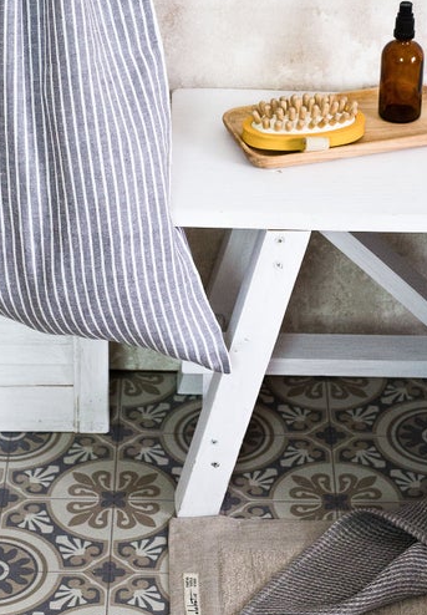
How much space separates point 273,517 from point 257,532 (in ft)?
0.15

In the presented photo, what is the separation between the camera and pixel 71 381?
2.03 meters

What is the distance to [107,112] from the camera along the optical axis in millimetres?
1573

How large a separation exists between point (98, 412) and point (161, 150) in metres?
0.55

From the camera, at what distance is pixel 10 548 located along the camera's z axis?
6.08 ft

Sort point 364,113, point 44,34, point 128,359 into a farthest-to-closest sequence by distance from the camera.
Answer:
point 128,359 → point 364,113 → point 44,34

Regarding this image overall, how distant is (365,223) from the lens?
5.40 ft

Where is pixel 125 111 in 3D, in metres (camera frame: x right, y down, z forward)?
(-0.11, -0.23, 1.60)

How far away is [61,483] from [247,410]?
32 cm

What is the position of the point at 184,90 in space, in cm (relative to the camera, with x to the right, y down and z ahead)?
(-4, -31, 195)

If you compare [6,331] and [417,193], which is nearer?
[417,193]

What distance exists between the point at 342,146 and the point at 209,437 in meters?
0.43

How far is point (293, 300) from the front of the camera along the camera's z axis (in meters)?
2.17

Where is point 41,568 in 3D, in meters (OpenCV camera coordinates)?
(-0.23, 0.34, 1.82)

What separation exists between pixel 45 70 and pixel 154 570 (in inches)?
27.1

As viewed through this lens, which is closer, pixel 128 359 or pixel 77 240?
pixel 77 240

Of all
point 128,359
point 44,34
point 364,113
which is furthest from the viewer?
point 128,359

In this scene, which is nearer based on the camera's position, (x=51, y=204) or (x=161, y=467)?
(x=51, y=204)

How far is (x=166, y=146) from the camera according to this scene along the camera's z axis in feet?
5.41

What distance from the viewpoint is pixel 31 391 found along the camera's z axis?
6.68ft

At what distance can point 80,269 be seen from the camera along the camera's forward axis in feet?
5.27

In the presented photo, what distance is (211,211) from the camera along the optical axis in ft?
5.41

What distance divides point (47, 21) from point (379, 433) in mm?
870
